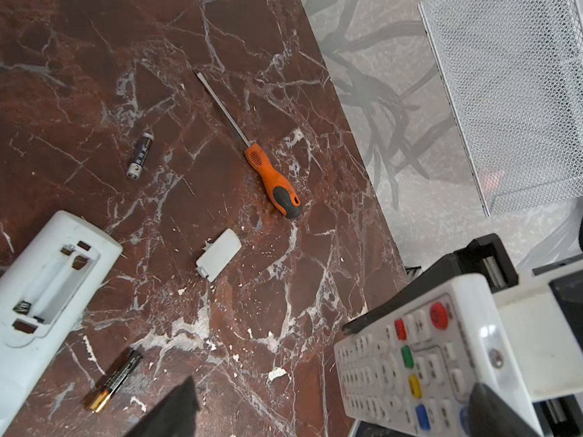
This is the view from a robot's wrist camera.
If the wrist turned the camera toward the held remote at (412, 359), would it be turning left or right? right
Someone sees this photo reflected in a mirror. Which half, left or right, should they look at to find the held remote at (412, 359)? left
